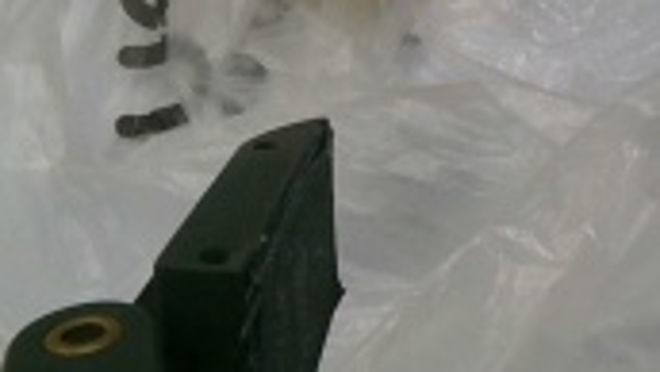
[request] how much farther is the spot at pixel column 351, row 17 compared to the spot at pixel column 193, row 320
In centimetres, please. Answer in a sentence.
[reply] It's 14.0 centimeters farther away.
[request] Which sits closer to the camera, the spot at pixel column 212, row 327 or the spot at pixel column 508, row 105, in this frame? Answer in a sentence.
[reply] The closer one is the spot at pixel column 212, row 327.
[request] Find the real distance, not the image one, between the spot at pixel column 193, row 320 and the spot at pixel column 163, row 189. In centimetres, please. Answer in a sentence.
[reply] I get 11.2 centimeters.
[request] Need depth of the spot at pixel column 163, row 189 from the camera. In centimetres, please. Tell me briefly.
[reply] About 18.4 centimeters from the camera.
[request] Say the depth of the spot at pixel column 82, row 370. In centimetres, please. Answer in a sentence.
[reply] It's roughly 6.9 centimeters from the lens.
